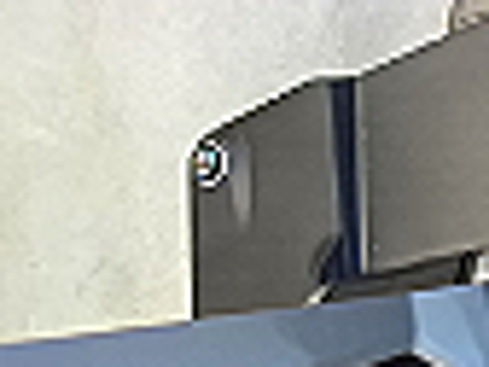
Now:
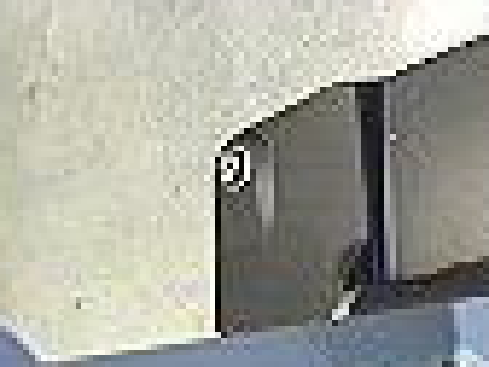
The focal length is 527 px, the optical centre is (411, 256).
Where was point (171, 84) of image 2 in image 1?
[149, 82]
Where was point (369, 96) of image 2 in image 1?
[341, 94]
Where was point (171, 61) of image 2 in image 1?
[149, 59]
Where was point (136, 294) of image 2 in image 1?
[114, 293]
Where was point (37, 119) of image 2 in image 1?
[13, 117]
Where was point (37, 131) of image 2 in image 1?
[13, 129]
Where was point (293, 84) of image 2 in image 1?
[272, 82]
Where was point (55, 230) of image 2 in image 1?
[31, 229]
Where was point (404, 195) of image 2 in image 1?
[377, 191]
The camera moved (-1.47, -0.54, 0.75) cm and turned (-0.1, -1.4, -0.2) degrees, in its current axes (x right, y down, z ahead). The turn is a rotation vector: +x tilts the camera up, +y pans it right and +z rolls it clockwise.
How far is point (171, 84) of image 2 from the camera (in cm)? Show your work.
Same point in image 1: (149, 82)
Lens distortion: small
With the camera's turn undone = (149, 82) rotated by (0.1, 1.4, 0.2) degrees = (165, 82)
Disparity in x = 165 - 171 = -6 px, too small to triangulate
Estimated depth ≈ 109.5 cm
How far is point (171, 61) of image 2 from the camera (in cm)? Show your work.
Same point in image 1: (149, 59)
Lens distortion: small
With the camera's turn undone = (149, 59) rotated by (0.1, 1.4, 0.2) degrees = (165, 59)
Disparity in x = 165 - 171 = -6 px, too small to triangulate
Estimated depth ≈ 109.4 cm
